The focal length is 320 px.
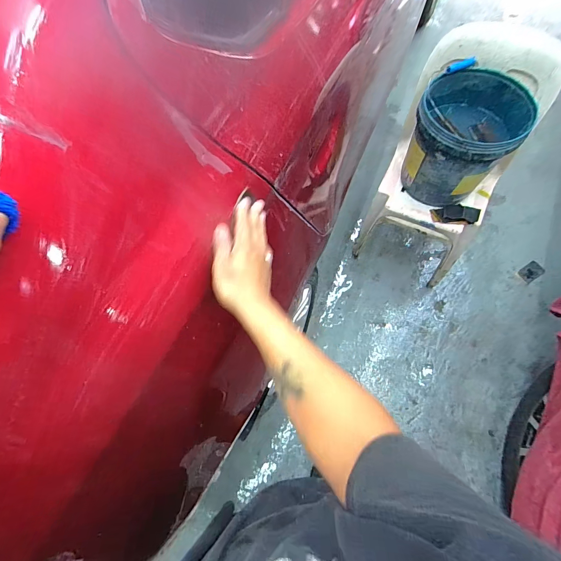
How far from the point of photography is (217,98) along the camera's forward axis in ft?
1.47

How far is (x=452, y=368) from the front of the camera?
1322mm

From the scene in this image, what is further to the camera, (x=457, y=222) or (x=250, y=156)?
(x=457, y=222)

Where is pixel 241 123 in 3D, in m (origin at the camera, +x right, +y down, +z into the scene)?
(-0.060, -0.239, 0.483)

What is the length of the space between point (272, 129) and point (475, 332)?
4.209ft

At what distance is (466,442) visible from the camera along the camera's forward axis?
3.977 feet

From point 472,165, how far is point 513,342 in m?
0.84

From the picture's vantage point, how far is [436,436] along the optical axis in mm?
1240

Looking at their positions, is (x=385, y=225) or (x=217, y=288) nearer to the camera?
(x=217, y=288)

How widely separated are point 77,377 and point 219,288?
18.7 centimetres

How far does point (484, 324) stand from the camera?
1.40 meters

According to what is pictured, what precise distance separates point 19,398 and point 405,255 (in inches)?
62.37

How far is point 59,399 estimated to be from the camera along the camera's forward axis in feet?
1.13

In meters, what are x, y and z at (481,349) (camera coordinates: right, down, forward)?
(0.843, 0.289, 1.330)

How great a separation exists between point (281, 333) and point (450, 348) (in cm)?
122.1

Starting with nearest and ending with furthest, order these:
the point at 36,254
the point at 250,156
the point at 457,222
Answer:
the point at 36,254 < the point at 250,156 < the point at 457,222

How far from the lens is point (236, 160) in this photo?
0.48m

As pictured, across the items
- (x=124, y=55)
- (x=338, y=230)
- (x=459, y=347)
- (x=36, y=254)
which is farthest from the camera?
(x=338, y=230)

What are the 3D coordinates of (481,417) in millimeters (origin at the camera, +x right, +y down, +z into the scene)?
(776, 530, 1224)

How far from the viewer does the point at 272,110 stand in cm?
52.9

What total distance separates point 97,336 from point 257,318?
187 mm

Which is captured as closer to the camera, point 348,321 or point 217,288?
point 217,288

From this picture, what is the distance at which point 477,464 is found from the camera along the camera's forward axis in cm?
119.6
